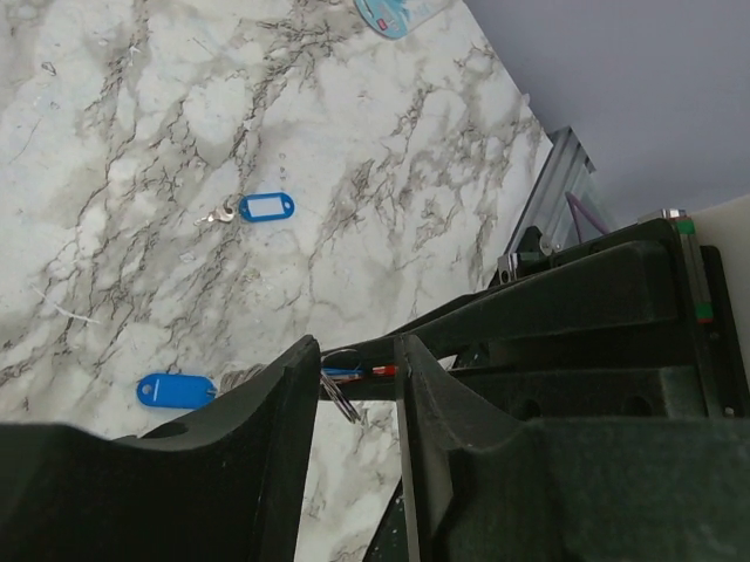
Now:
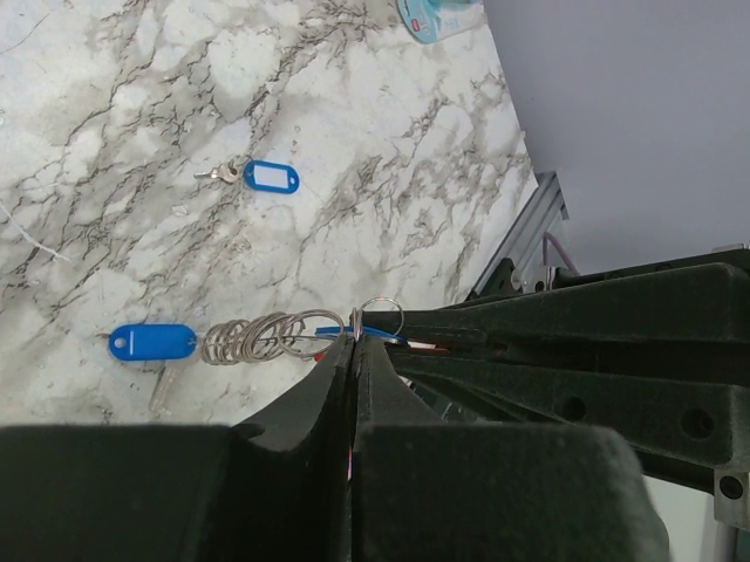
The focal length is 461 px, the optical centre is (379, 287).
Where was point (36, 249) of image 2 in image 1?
[71, 319]
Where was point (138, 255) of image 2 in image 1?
[159, 305]
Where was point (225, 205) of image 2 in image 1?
[228, 243]
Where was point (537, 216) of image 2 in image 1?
[558, 176]
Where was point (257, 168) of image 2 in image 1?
[250, 202]
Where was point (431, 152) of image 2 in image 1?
[426, 142]
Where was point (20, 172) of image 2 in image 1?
[45, 258]
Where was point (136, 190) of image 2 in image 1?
[145, 249]
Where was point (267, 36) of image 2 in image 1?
[236, 80]
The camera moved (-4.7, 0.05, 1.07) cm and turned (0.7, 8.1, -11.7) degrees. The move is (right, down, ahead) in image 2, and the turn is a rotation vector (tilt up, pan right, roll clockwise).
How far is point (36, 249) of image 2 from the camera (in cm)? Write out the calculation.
Match in image 1: (71, 319)
Lens distortion: small
Corrected for the turn = (71, 319) rotated by (-0.7, -8.1, 11.7) degrees = (-34, 251)
Disparity in x = -34 - 36 = -70 px
Pixels from centre = -34 - 379 = -413 px
Depth = (focal length × move right - pixels from centre × move ahead) / disparity = (461 × (-4.7) - (-413) × 1.07) / (-70) = (-2166.7 - (-441.91)) / (-70) = -1724.79 / (-70) = 24.6 cm
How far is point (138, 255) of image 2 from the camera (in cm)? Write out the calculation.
Match in image 1: (159, 305)
Lens distortion: small
Corrected for the turn = (159, 305) rotated by (-0.7, -8.1, 11.7) degrees = (73, 257)
Disparity in x = 73 - 138 = -65 px
Pixels from centre = 73 - 379 = -306 px
Depth = (focal length × move right - pixels from centre × move ahead) / disparity = (461 × (-4.7) - (-306) × 1.07) / (-65) = (-2166.7 - (-327.42)) / (-65) = -1839.28 / (-65) = 28.3 cm
